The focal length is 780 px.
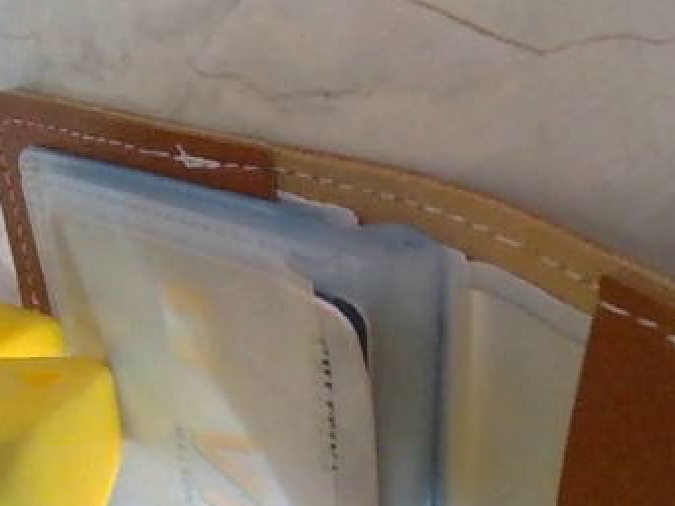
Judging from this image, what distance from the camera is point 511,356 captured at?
0.078 m

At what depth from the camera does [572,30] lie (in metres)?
0.067

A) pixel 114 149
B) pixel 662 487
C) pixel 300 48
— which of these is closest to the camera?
pixel 662 487

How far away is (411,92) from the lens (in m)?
0.079

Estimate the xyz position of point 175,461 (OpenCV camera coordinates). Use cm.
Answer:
(-2.2, 2.9, 10.7)

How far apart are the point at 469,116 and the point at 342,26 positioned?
16mm

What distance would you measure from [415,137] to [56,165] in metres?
0.055

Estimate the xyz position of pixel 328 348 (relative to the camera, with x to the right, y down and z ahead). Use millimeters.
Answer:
(-1, 10, 80)

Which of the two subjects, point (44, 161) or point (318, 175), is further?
point (44, 161)

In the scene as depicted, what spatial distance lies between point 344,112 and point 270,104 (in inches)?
0.41

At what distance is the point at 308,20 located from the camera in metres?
0.083

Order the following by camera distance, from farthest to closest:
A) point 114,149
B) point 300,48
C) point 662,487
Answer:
point 114,149 > point 300,48 > point 662,487

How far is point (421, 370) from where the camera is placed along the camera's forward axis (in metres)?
0.083

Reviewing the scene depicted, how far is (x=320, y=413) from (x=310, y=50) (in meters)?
0.039

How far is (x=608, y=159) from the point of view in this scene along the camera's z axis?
2.71 inches

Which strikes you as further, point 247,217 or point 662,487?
point 247,217

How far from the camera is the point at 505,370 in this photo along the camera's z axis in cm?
7.9

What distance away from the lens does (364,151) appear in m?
0.085

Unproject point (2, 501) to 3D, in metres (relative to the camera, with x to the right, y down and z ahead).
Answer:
(-0.034, 0.025, 0.078)

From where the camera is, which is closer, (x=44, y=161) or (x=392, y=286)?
(x=392, y=286)

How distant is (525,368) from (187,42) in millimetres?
55

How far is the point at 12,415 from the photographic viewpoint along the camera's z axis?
0.284 feet
